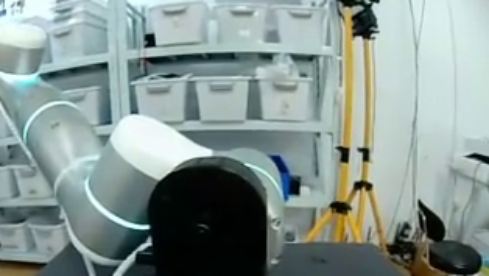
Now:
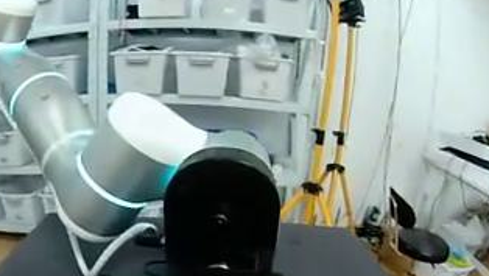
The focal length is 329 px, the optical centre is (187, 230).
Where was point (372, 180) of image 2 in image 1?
[401, 195]
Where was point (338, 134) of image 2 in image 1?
[363, 151]
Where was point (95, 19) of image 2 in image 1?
[114, 49]
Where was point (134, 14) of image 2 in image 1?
[152, 43]
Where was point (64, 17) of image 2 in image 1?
[84, 49]
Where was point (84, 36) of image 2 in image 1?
[105, 67]
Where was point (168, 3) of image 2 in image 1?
[185, 30]
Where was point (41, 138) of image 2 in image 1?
[52, 164]
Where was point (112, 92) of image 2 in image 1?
hidden
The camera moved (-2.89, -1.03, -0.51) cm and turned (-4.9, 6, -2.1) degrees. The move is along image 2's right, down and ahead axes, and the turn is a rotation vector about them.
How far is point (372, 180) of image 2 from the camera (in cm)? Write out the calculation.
Same point in image 1: (401, 195)
Lens distortion: too large to triangulate
Depth ≈ 221.5 cm
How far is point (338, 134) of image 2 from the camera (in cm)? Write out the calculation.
Same point in image 1: (363, 151)
Lens distortion: too large to triangulate
Depth ≈ 173.0 cm
